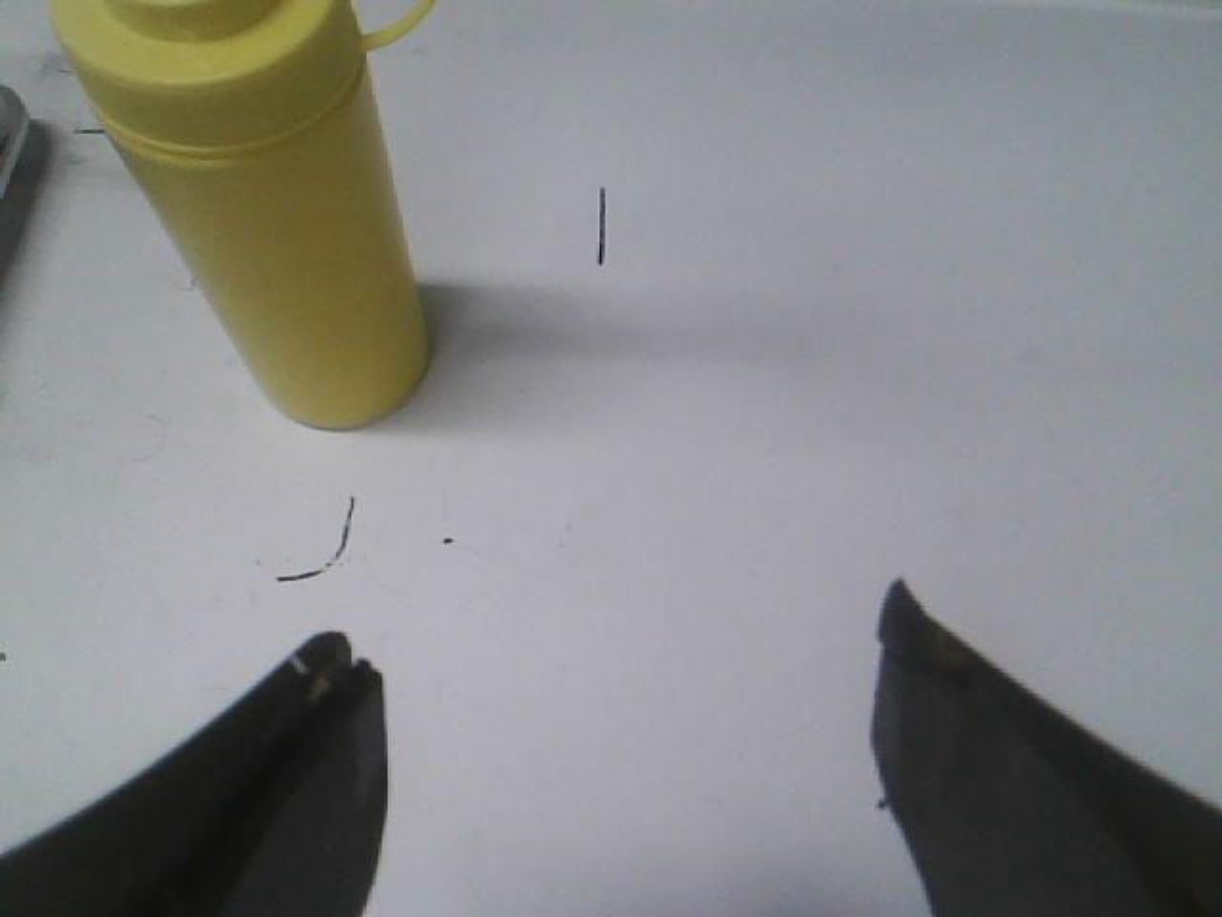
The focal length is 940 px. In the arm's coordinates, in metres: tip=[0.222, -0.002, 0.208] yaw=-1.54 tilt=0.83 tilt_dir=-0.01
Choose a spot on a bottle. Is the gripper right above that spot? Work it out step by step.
Bottle: pixel (235, 106)
Spot straight below the gripper: (601, 833)
Error right in the picture ≈ -0.080 m
Error up in the picture ≈ 0.133 m
Picture right, in the arm's axes = (cos(yaw), sin(yaw)) = (cos(-1.54), sin(-1.54)) = (0.031, -1.000)
Picture up, in the arm's axes = (-sin(yaw), cos(yaw)) = (1.000, 0.031)
Move = error right × picture right + error up × picture up = -0.080 × (0.031, -1.000) + 0.133 × (1.000, 0.031) = (0.131, 0.084) m
New position = tip + move = (0.222, -0.002) + (0.131, 0.084) = (0.353, 0.082) m
Distance to move = √(0.131² + 0.084²) = 0.156 m
Lined up (within 0.02 m)? 0.156 ≥ 0.02, so no
